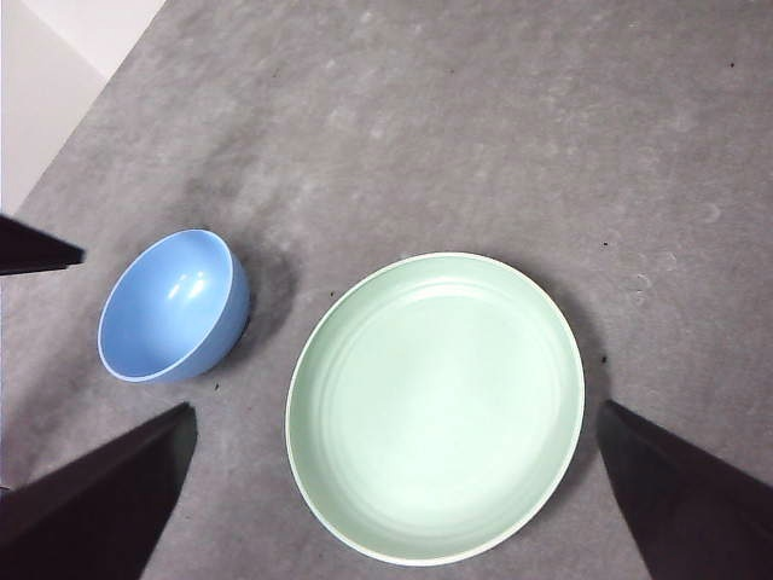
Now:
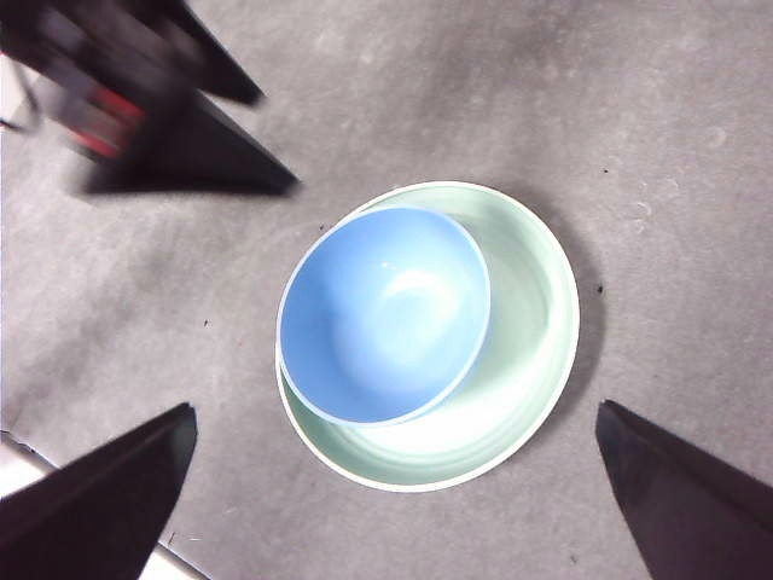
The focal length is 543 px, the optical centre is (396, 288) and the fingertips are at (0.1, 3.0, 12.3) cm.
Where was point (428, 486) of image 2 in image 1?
[437, 560]
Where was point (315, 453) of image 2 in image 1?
[324, 523]
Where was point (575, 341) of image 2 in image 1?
[581, 411]
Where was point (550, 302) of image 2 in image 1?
[555, 371]
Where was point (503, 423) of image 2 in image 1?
[513, 492]
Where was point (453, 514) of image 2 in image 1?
out of view
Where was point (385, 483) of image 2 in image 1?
[394, 556]
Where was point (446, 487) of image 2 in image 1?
[455, 561]
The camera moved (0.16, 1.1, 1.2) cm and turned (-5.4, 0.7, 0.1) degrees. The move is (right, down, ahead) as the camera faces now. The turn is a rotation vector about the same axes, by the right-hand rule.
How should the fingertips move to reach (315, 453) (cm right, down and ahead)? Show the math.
Same point in image 1: (324, 523)
Lens distortion: small, but there's too little parallax to triangulate reliably
Depth ≈ 33.2 cm
Right of the camera = (x − centre x) × depth / focal length = (315 − 396) × 33.2 / 543 = -5.0 cm
Down from the camera = (y − centre y) × depth / focal length = (453 − 288) × 33.2 / 543 = 10.1 cm
From the fingertips = (right, down, depth) − fingertips = (-5.0, 10.1, 33.2) − (0.1, 3.0, 12.3) = (-5.1, 7.1, 20.9) cm
Is that point where the fingertips would close? no
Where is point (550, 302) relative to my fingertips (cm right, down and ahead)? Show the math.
Same point in image 1: (555, 371)
Lens distortion: small
With the camera's turn undone = (555, 371) rotated by (5.4, -0.7, -0.1) degrees = (546, 319)
Shift in y = 319 − 302 = 17 px
Pixels from centre = 319 − 288 = 31 px
Depth = (focal length × move down − pixels from centre × move ahead) / shift = (543 × 1.1 − 31 × 1.2) / 17 = (597.3 − 37.2) / 17 = 560.1 / 17 = 32.9 cm
Right of the camera = (x − centre x) × depth / focal length = (550 − 396) × 32.9 / 543 = 9.3 cm
Down from the camera = (y − centre y) × depth / focal length = (302 − 288) × 32.9 / 543 = 0.8 cm
From the fingertips = (right, down, depth) − fingertips = (9.3, 0.8, 32.9) − (0.1, 3.0, 12.3) = (9.2, -2.2, 20.6) cm
Is that point where the fingertips would close? no
